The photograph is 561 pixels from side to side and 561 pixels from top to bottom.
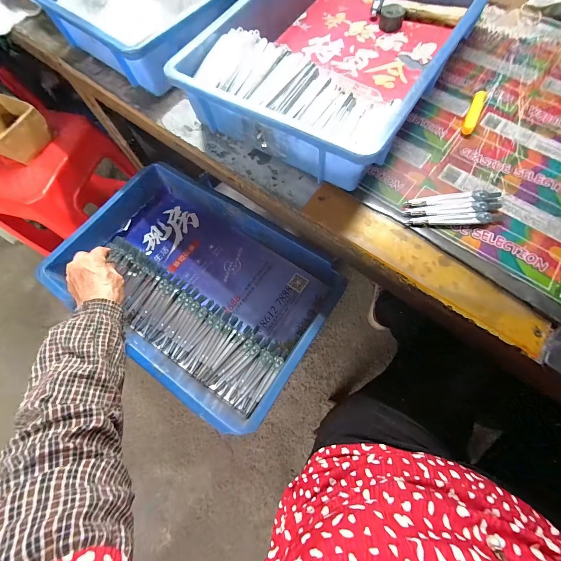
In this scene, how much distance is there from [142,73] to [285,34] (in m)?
0.25

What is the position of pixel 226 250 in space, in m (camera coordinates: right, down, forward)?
(-0.102, -0.056, 0.511)

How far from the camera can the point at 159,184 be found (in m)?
0.54

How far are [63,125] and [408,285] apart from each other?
0.87 metres

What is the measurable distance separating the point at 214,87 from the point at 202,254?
0.27 metres

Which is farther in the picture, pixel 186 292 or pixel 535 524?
pixel 186 292

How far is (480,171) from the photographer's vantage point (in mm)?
346

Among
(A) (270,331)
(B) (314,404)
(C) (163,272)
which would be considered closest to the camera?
(A) (270,331)

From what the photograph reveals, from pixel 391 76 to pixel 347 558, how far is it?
56.6 centimetres

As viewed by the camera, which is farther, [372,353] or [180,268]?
[372,353]

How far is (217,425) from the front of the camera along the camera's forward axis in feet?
1.12

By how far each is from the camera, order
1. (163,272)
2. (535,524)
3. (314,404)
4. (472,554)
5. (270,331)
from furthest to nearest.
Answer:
(314,404) > (163,272) > (270,331) > (535,524) > (472,554)

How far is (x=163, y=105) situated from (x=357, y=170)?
1.127 feet

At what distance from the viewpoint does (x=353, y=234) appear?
0.32m

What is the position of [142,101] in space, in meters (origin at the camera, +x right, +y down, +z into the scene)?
(-0.223, -0.290, 0.434)

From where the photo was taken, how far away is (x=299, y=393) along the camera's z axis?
0.86 m

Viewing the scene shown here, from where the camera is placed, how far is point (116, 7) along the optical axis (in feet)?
1.61

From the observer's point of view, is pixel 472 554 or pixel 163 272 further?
pixel 163 272

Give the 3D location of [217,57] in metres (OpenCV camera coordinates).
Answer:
(-0.080, -0.283, 0.341)

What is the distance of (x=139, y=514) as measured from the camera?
757 millimetres

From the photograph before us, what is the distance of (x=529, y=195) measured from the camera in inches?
13.01

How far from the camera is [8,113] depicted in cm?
64.2

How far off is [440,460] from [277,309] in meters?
0.30
